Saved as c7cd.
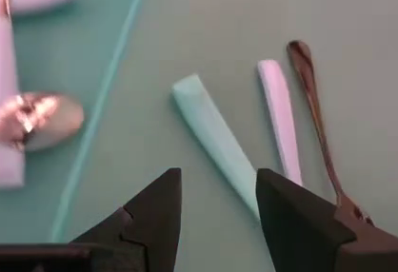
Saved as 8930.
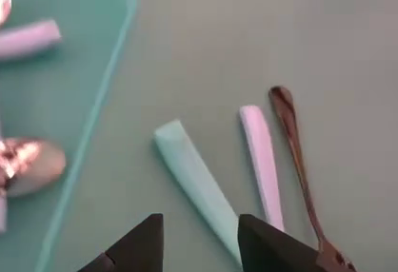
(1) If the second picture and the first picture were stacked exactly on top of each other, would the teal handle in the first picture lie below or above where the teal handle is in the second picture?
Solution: Above.
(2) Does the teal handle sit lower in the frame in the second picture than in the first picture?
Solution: Yes.
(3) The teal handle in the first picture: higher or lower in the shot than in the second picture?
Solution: Higher.
